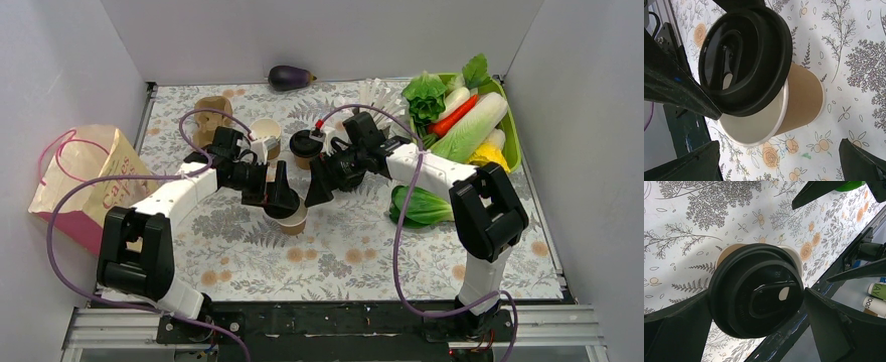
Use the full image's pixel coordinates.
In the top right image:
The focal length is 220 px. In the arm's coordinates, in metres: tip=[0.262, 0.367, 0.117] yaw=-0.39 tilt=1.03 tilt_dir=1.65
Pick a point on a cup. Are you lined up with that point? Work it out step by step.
Cup: at (802, 97)
Where the gripper would land if lowered straight down: (837, 136)
Gap right in the image ≈ -0.006 m
Gap up in the image ≈ 0.036 m
Image right, in the arm's axes = (cos(yaw), sin(yaw)) = (cos(-0.39), sin(-0.39)) = (0.925, -0.380)
Image up, in the arm's axes = (-sin(yaw), cos(yaw)) = (0.380, 0.925)
Move = gap right * image right + gap up * image up = -0.006 * (0.925, -0.380) + 0.036 * (0.380, 0.925) = (0.008, 0.036) m
New position = tip + move = (0.262, 0.367) + (0.008, 0.036) = (0.270, 0.403) m
Length of the move = sqrt(0.008^2 + 0.036^2) = 0.037 m
Lined up (within 0.02 m)? 0.037 >= 0.02, so no
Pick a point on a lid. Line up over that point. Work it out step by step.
Lid: at (746, 58)
Where the gripper would land if lowered straight down: (837, 136)
Gap right in the image ≈ -0.019 m
Gap up in the image ≈ 0.060 m
Image right, in the arm's axes = (cos(yaw), sin(yaw)) = (cos(-0.39), sin(-0.39)) = (0.925, -0.380)
Image up, in the arm's axes = (-sin(yaw), cos(yaw)) = (0.380, 0.925)
Move = gap right * image right + gap up * image up = -0.019 * (0.925, -0.380) + 0.060 * (0.380, 0.925) = (0.005, 0.063) m
New position = tip + move = (0.262, 0.367) + (0.005, 0.063) = (0.267, 0.430) m
Length of the move = sqrt(0.005^2 + 0.063^2) = 0.063 m
Already lined up (within 0.02 m)? 0.063 >= 0.02, so no
